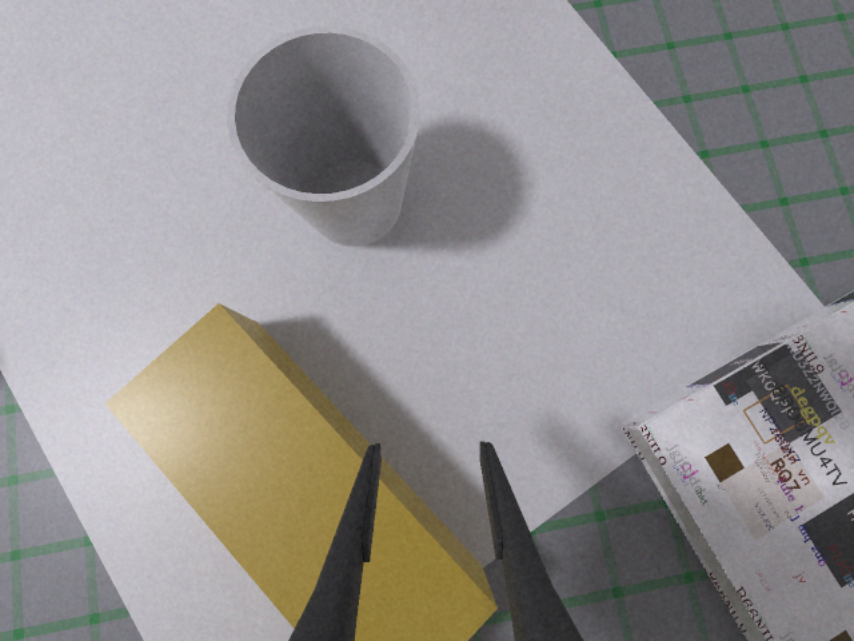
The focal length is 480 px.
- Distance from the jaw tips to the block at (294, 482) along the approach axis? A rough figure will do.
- Around 4 centimetres.
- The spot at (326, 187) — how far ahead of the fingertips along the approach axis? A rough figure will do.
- Around 15 centimetres.
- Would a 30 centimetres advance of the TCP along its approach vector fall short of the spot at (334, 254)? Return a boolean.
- False
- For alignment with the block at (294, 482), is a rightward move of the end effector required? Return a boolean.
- False
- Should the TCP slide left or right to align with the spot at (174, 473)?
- Left.
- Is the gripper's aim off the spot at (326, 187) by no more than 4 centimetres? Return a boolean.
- False
